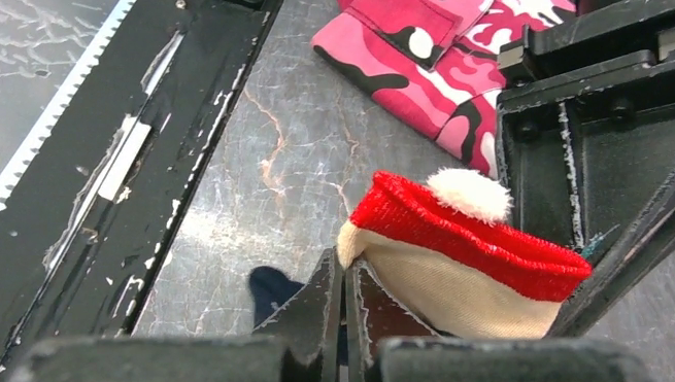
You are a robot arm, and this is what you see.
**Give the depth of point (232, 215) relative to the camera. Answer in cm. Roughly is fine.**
~36 cm

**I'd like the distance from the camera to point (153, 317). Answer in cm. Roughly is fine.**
~31 cm

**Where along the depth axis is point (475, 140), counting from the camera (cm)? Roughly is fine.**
~39 cm

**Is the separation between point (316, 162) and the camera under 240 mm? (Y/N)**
N

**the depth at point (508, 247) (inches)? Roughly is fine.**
~5 in

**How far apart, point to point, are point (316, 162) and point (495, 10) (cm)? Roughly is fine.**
~25 cm

